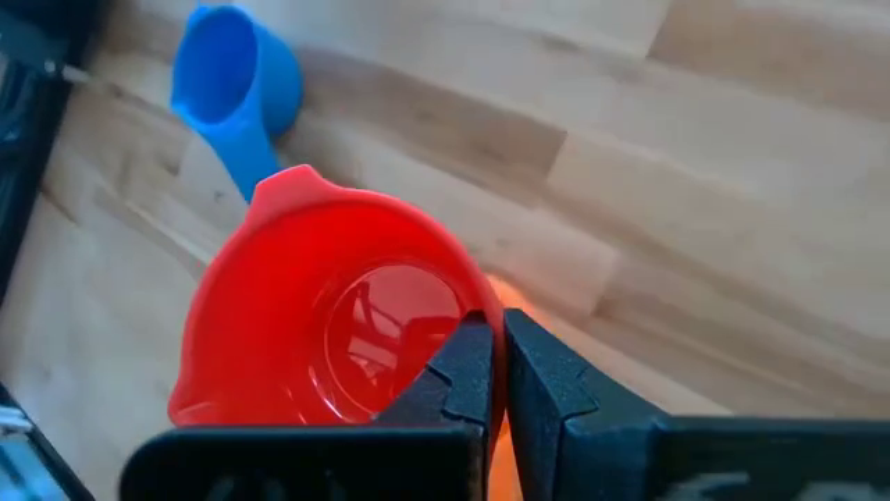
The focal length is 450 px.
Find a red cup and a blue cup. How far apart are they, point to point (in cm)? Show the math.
Red cup: pixel (341, 287), depth ~ 14.2 cm
Blue cup: pixel (257, 98), depth ~ 25.8 cm
Difference in the image plane ~ 12.6 cm
Depth difference = 25.8 - 14.2 = 11.6 cm
Total distance = sqrt(difference in the image plane**2 + depth difference**2) = sqrt(12.6**2 + 11.6**2) = 17.1 cm
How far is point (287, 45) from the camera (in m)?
0.311
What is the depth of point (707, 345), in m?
0.200
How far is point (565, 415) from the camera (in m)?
0.061
